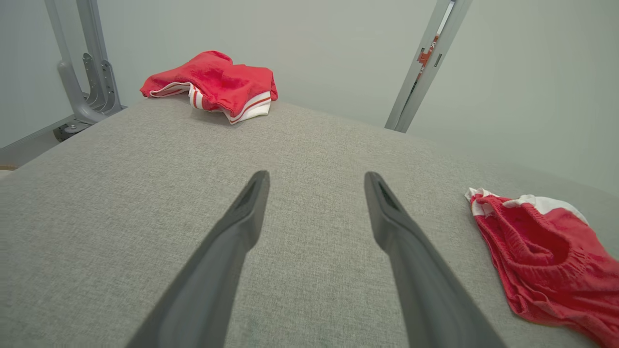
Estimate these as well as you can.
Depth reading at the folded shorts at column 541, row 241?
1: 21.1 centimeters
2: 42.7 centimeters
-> 1
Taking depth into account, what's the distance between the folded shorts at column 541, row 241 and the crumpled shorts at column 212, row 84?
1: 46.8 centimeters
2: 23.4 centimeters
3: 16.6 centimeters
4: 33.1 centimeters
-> 1
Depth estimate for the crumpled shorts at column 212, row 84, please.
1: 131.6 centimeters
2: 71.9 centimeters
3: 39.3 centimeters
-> 3
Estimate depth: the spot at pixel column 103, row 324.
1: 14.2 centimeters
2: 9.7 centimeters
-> 1
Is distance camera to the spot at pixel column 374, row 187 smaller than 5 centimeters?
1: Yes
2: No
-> 2
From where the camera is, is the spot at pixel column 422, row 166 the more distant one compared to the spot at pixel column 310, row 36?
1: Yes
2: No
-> 2
